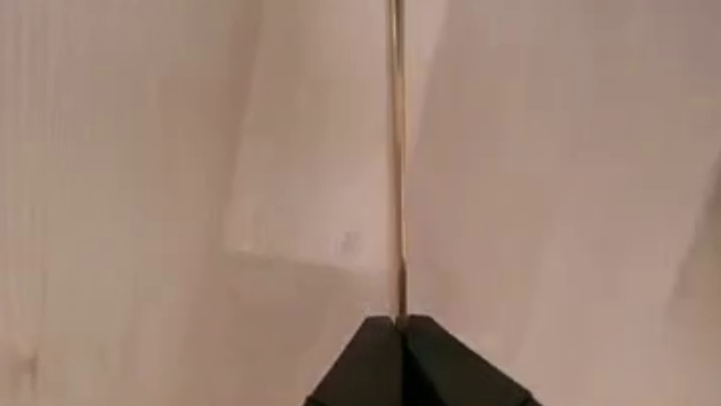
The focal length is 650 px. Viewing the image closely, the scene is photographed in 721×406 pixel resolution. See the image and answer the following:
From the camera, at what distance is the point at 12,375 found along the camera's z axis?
182 mm

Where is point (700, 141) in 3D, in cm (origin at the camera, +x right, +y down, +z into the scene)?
(9.8, -1.8, 19.1)

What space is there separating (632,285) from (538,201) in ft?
0.141

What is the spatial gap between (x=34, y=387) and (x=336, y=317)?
0.091m

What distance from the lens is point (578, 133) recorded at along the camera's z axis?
0.606ft

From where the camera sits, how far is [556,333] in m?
0.202

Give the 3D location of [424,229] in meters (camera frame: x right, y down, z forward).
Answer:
(0.018, 0.008, 0.187)

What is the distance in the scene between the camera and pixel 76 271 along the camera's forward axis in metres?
0.176

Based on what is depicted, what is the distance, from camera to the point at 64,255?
0.174 metres

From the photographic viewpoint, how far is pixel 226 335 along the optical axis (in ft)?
0.615

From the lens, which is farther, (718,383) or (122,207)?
(718,383)

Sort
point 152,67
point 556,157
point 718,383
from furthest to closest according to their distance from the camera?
point 718,383 → point 556,157 → point 152,67

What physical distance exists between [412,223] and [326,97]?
43 millimetres

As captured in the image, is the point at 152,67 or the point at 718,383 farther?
the point at 718,383

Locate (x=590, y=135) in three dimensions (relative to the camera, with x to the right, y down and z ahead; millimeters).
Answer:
(64, -19, 185)

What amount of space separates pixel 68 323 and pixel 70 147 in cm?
5.1

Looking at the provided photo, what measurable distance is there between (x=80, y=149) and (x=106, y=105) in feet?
0.045

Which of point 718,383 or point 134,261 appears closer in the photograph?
point 134,261

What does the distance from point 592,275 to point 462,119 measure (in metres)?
0.064

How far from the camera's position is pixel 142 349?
7.29 inches

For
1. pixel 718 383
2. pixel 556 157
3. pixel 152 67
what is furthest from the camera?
pixel 718 383

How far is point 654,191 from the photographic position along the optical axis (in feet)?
0.633

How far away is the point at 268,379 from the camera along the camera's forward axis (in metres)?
0.193
